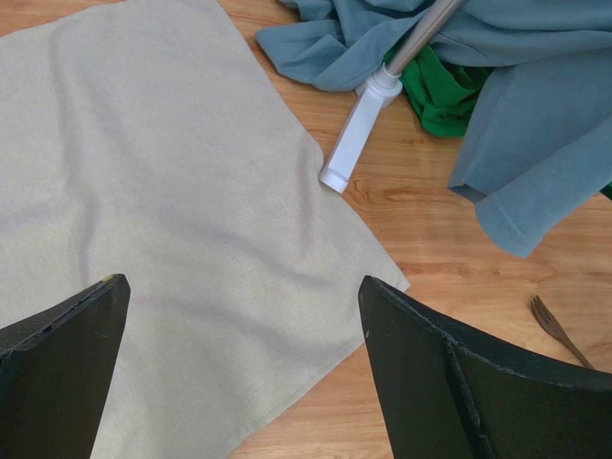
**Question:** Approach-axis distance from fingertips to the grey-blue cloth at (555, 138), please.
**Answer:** about 21.2 cm

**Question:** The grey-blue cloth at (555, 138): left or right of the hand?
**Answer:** right

